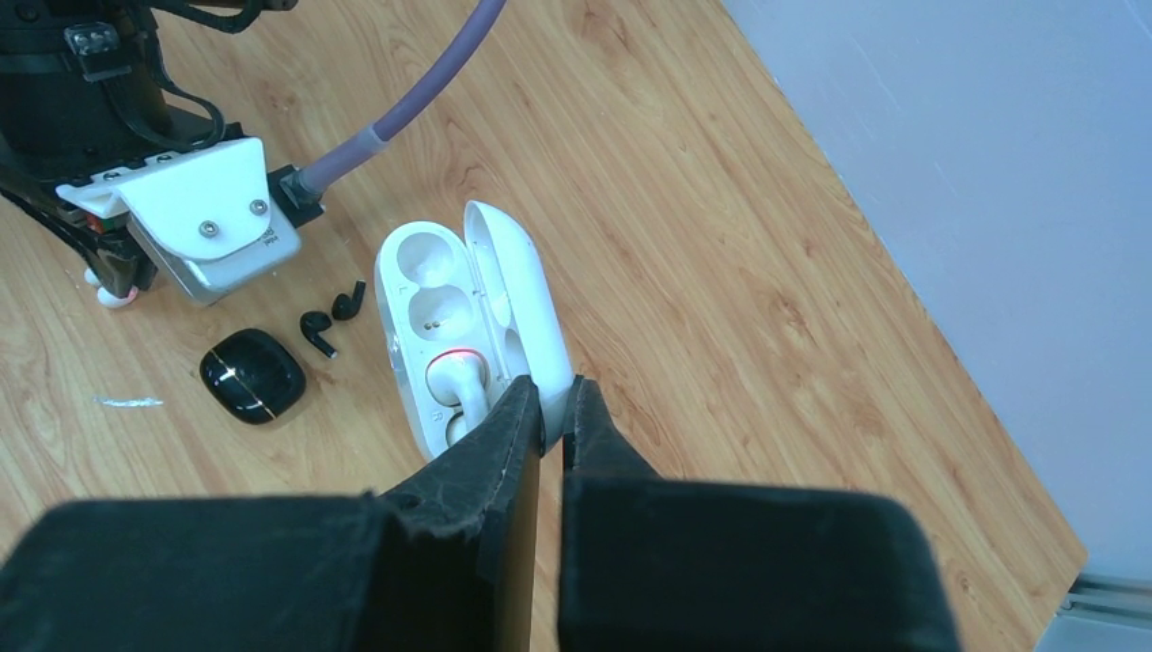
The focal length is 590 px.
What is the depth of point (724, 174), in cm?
52.4
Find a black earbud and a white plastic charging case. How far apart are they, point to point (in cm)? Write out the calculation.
Black earbud: at (345, 306), depth ≈ 37.1 cm
White plastic charging case: at (462, 291), depth ≈ 15.1 cm
Offset across the image ≈ 11.5 cm
Depth offset = 37.1 − 15.1 = 22.0 cm
Straight-line distance = √(offset across the image² + depth offset²) = √(11.5² + 22.0²) = 24.8 cm
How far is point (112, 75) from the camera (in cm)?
21.7
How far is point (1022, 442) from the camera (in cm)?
55.7
